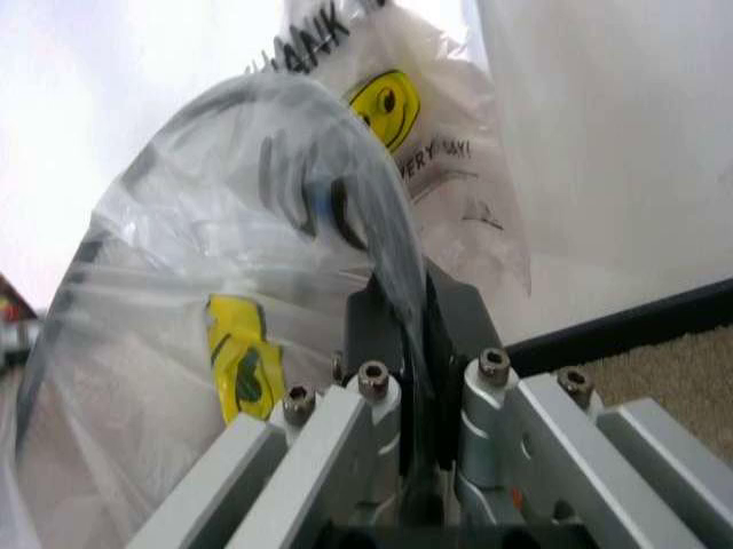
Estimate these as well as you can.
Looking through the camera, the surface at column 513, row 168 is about 420 mm away.
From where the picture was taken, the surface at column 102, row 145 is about 535 mm away.
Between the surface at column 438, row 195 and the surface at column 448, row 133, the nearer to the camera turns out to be the surface at column 448, row 133.
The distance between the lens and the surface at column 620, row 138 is 382 mm.
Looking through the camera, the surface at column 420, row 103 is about 388 mm away.
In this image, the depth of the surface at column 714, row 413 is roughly 398 mm.
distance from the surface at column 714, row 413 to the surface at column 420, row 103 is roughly 405 mm
